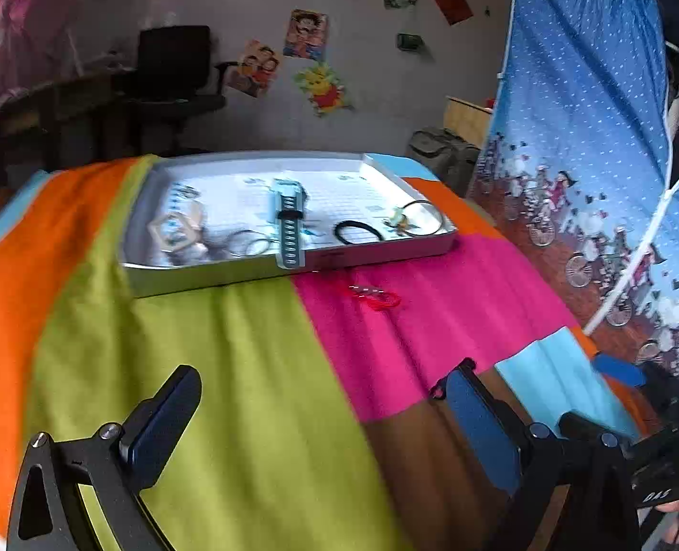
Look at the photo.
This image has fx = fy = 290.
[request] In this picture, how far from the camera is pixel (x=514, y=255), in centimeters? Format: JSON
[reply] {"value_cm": 40.7}
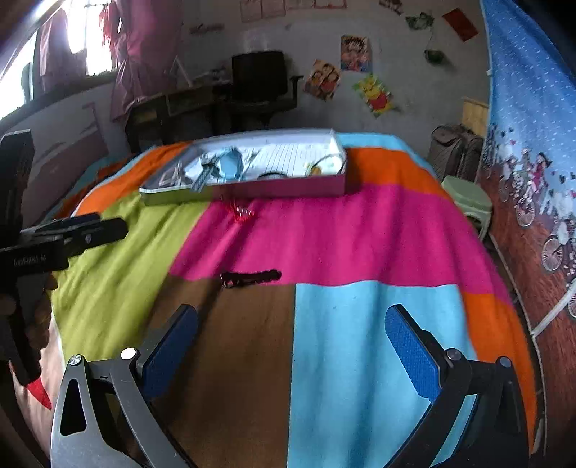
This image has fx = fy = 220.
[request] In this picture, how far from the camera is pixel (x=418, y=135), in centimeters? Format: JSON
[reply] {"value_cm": 171.5}
